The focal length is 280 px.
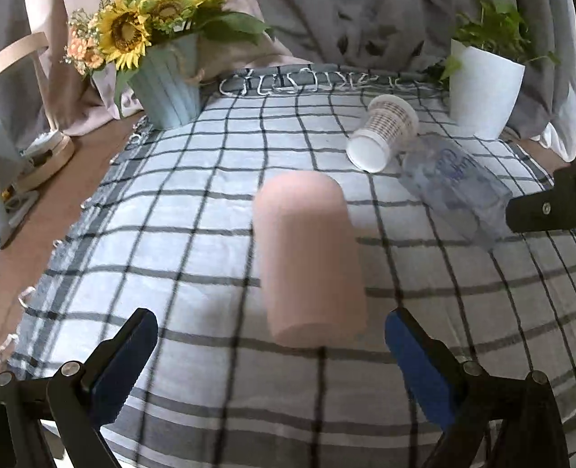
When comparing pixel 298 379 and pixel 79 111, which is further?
pixel 79 111

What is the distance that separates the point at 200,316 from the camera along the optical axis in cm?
20.0

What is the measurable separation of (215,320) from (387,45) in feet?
1.834

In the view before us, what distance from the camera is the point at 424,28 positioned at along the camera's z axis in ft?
1.290

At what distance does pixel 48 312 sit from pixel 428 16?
80.2 cm

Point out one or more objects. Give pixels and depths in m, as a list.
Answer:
- white plant pot (484, 95): 0.323 m
- checked cloth (184, 205): 0.288 m
- wooden table (62, 205): 0.328 m
- pink cup (308, 259): 0.158 m

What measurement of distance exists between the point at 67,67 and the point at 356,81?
70.9 centimetres

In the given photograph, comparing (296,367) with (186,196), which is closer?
(296,367)

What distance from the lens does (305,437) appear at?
0.138m

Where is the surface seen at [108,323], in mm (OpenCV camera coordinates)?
(-153, 78, 194)

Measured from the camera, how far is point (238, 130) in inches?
16.14

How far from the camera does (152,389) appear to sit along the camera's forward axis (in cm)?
15.9

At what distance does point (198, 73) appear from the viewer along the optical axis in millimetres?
403

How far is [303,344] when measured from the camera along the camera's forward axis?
0.173m

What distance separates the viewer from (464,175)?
0.206 metres

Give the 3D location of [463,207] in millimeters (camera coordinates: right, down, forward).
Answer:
(155, -23, 208)

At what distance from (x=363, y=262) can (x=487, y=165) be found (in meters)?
0.276

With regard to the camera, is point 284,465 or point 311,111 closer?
point 284,465
